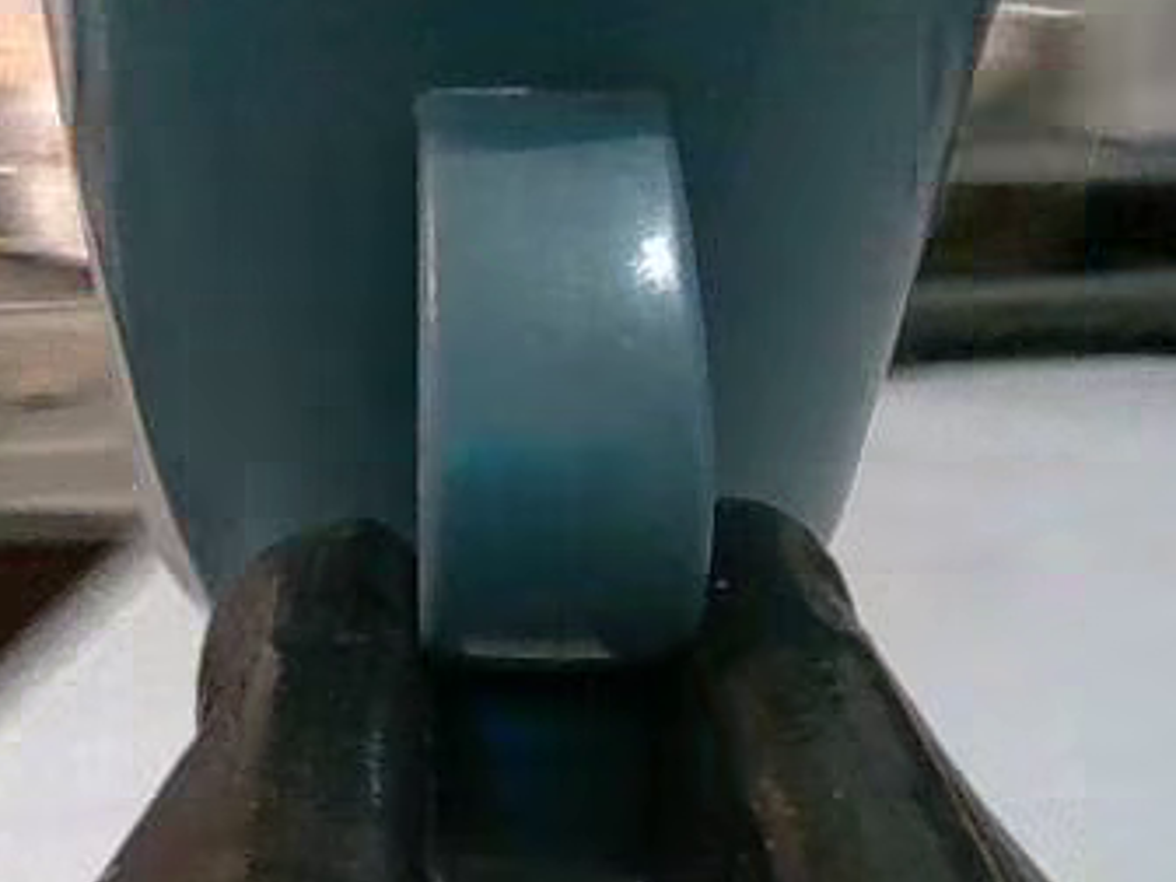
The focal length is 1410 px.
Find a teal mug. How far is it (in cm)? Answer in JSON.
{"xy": [519, 29], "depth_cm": 8.3}
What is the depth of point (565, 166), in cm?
8.2
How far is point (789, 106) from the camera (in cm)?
9.1
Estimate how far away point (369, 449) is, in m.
0.101
